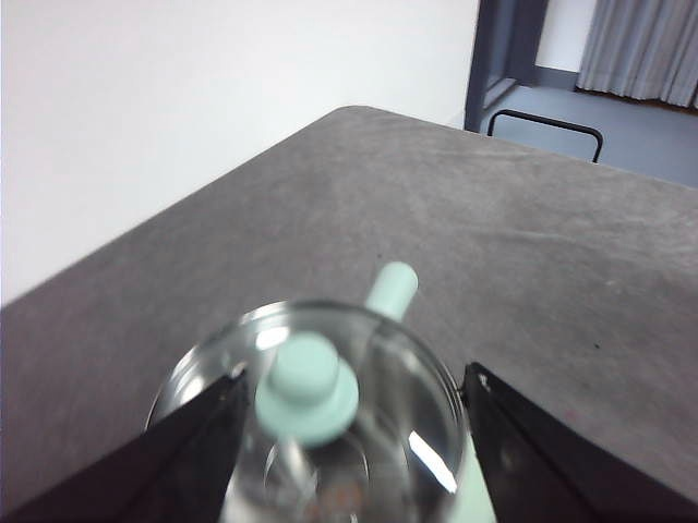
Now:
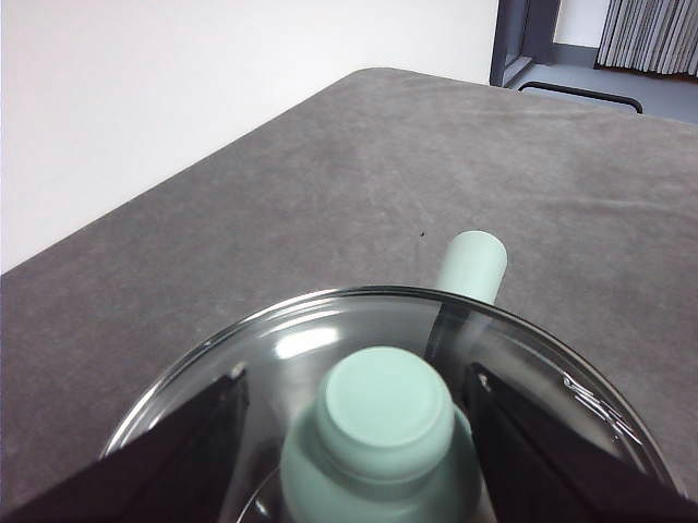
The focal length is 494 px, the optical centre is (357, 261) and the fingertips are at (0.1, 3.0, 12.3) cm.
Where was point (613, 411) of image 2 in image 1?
[450, 389]
